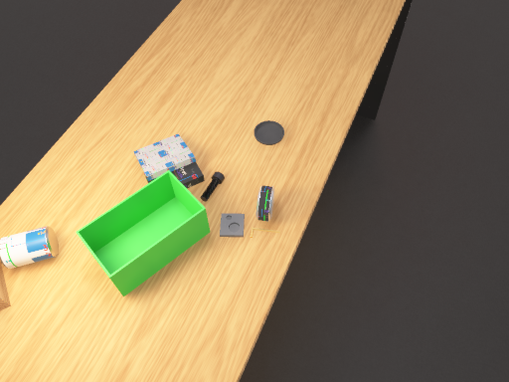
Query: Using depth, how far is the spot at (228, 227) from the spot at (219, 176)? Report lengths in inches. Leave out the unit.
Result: 5.6
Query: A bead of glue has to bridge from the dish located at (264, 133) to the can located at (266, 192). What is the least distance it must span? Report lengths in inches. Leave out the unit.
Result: 6.6
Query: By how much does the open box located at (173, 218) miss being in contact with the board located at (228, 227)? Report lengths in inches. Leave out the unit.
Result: 1.0
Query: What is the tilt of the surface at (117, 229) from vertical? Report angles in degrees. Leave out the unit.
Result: 1
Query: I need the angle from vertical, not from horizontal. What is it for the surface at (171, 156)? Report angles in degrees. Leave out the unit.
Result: 73
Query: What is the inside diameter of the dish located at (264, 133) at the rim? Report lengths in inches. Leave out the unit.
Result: 3.1
